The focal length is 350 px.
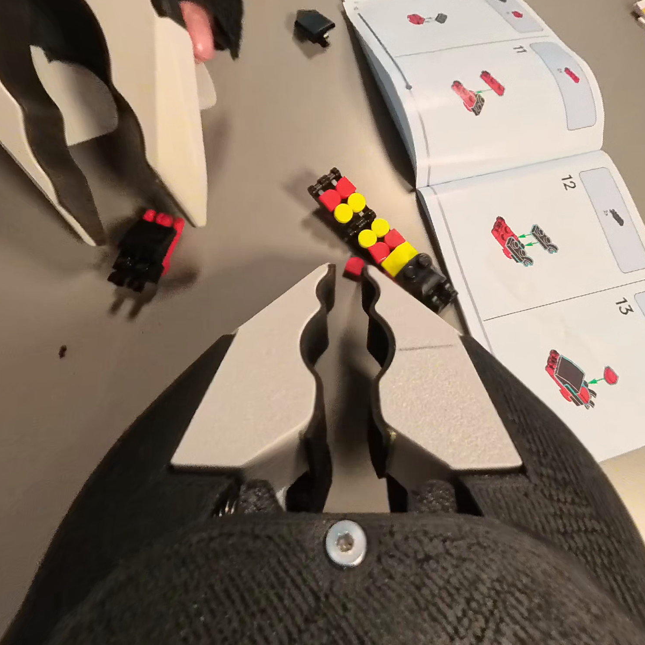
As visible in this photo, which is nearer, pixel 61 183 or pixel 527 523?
pixel 527 523

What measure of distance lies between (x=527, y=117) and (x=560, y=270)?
0.08m

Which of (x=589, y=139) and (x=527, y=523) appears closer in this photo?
(x=527, y=523)

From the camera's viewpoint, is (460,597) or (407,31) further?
(407,31)

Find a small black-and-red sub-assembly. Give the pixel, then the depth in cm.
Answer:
(147,251), 14.4 cm

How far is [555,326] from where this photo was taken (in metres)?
0.15

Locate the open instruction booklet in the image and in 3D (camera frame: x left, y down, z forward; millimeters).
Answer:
(542, 163), at (-113, -82, 164)

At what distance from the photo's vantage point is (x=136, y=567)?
0.05 m

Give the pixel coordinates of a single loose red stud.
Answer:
[354, 266]

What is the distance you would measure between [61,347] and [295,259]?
0.10m

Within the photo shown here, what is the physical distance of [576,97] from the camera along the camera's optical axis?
15.5 cm

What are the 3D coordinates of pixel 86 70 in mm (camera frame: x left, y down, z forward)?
(99, -108, 149)

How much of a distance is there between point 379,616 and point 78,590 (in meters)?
0.04

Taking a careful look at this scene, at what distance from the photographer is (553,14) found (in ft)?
0.62

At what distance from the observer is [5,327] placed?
0.15 metres

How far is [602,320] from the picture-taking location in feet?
0.48

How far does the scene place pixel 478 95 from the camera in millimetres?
153

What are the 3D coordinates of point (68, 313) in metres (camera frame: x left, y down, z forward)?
(0.102, -0.006, 0.152)

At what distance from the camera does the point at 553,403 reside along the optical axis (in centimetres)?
13.9

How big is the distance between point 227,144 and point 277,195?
3.8 centimetres
